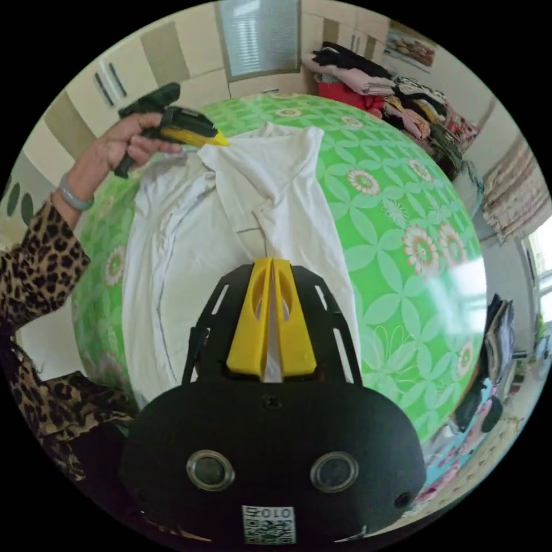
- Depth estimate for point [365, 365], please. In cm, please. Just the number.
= 18.6
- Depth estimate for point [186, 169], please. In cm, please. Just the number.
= 25.7
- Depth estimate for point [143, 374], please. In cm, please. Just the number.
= 18.7
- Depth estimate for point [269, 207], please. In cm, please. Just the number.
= 21.4
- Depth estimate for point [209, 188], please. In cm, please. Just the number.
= 24.2
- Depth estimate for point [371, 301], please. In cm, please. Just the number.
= 20.5
